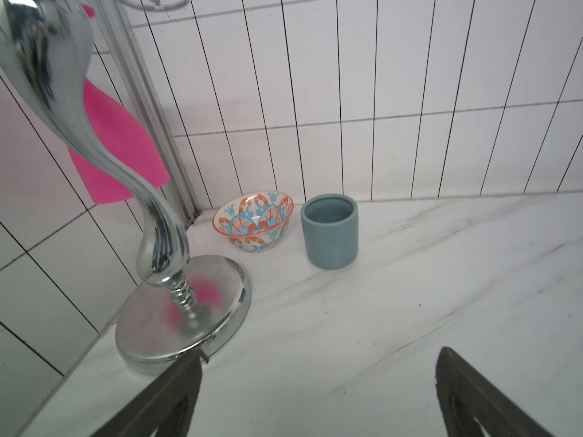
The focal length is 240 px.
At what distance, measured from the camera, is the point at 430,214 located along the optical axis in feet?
1.236

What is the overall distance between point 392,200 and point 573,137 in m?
0.299

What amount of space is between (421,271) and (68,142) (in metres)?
0.350

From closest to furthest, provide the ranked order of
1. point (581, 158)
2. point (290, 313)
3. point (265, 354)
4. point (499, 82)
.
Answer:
point (265, 354)
point (290, 313)
point (499, 82)
point (581, 158)

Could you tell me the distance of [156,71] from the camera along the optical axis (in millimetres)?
424

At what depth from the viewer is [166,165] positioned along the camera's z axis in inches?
19.04

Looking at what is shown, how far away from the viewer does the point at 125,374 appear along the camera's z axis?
0.828 ft

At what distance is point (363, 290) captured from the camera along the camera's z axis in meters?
0.284

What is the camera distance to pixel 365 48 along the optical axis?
35.9 cm

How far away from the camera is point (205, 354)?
0.813 ft

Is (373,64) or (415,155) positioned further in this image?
(415,155)

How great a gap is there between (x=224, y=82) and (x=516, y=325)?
1.602 feet

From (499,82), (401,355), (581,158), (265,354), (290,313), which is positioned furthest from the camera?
(581,158)

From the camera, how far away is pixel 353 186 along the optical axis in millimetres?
471

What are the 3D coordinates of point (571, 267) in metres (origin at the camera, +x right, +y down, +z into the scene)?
(0.328, 0.053, 0.262)

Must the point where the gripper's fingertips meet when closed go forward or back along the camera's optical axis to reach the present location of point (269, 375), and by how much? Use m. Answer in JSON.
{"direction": "forward", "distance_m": 0.133}

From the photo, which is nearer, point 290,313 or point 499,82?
point 290,313

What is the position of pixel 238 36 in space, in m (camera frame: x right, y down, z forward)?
(-0.077, -0.257, 0.378)

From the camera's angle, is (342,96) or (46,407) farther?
(342,96)

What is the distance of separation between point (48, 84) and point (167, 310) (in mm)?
211

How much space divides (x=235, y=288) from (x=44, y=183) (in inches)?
9.70

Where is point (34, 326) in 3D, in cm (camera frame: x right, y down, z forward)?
(-28.3, 11.3, 29.5)

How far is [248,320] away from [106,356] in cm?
15.0

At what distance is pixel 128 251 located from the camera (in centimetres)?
41.2

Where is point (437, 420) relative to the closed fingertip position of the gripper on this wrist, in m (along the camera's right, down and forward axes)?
(0.105, 0.094, 0.085)

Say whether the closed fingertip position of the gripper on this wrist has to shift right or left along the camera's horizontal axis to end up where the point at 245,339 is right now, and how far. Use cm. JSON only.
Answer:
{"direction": "left", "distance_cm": 5.4}

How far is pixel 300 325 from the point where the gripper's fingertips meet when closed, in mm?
178
